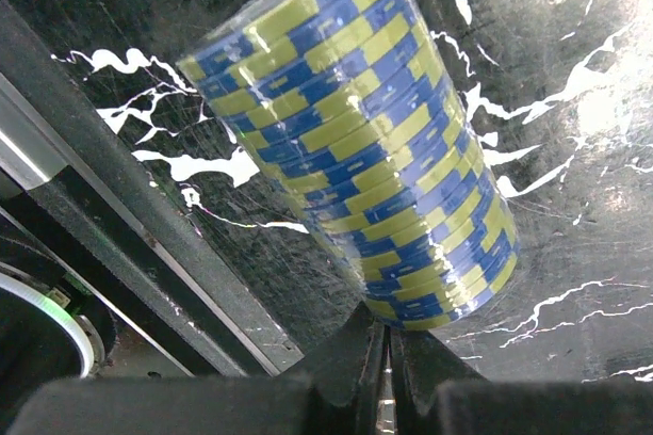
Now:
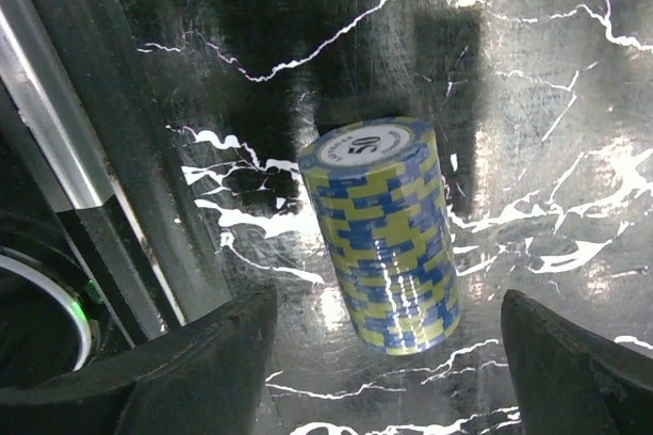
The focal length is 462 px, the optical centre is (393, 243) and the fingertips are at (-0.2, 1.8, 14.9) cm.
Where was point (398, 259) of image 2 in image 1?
[363, 181]
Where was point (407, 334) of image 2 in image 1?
[426, 298]
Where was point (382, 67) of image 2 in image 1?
out of view
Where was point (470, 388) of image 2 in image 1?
[571, 349]
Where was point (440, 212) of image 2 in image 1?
[427, 85]
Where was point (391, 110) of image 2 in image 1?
out of view
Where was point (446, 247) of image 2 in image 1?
[459, 147]
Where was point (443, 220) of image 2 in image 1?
[440, 99]
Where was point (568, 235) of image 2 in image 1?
out of view
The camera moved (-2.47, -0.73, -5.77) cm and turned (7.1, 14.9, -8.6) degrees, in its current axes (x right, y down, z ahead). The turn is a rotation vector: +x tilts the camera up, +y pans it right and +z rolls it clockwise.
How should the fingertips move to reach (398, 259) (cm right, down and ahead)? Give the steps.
Match in image 1: (363, 181)
Lens distortion: small
Corrected for the turn = (363, 181) rotated by (-7.1, -14.9, 8.6) degrees = (245, 224)
Shift in x = 245 − 398 = -153 px
Pixels from centre = 245 − 393 = -148 px
Depth = (focal length × move right − pixels from centre × move ahead) / shift = (462 × (-2.47) − (-148) × (-5.77)) / (-153) = (-1141.14 − 853.96) / (-153) = -1995.1 / (-153) = 13.0 cm
Right of the camera = (x − centre x) × depth / focal length = (398 − 393) × 13.0 / 462 = 0.1 cm
Down from the camera = (y − centre y) × depth / focal length = (259 − 243) × 13.0 / 462 = 0.5 cm
Offset = (right, down, depth) − fingertips = (0.1, 0.5, 13.0) − (-0.2, 1.8, 14.9) = (0.3, -1.3, -1.9) cm
Between the fingers? no
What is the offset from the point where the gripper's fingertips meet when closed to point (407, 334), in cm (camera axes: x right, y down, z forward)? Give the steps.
Match in image 1: (426, 298)
Lens distortion: small
Corrected for the turn = (426, 298) rotated by (-7.1, -14.9, 8.6) degrees = (291, 354)
Shift in x = 291 − 407 = -116 px
Pixels from centre = 291 − 393 = -102 px
Depth = (focal length × move right − pixels from centre × move ahead) / shift = (462 × (-2.47) − (-102) × (-5.77)) / (-116) = (-1141.14 − 588.54) / (-116) = -1729.68 / (-116) = 14.9 cm
Right of the camera = (x − centre x) × depth / focal length = (407 − 393) × 14.9 / 462 = 0.5 cm
Down from the camera = (y − centre y) × depth / focal length = (334 − 243) × 14.9 / 462 = 2.9 cm
Offset = (right, down, depth) − fingertips = (0.5, 2.9, 14.9) − (-0.2, 1.8, 14.9) = (0.7, 1.1, 0.0) cm
Between the fingers? yes
